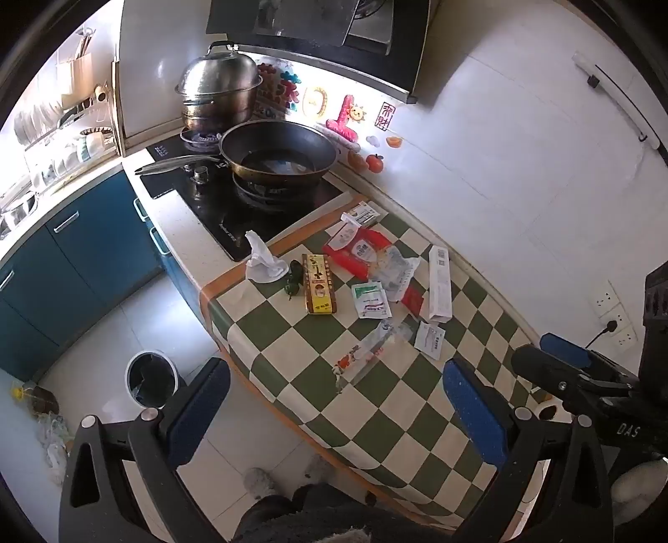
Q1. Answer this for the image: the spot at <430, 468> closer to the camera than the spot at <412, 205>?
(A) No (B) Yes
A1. B

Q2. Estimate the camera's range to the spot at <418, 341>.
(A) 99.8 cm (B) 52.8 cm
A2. B

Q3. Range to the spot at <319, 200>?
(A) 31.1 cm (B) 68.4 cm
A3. B

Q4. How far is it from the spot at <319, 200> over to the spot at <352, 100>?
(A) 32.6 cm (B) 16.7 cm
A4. A

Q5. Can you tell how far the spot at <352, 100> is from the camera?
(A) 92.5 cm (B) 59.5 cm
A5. B

